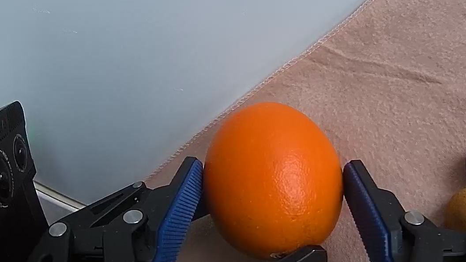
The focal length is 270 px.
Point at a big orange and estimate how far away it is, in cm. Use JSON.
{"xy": [272, 166], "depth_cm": 10.1}
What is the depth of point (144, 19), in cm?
13.1
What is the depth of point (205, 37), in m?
0.155
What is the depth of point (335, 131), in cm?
15.5
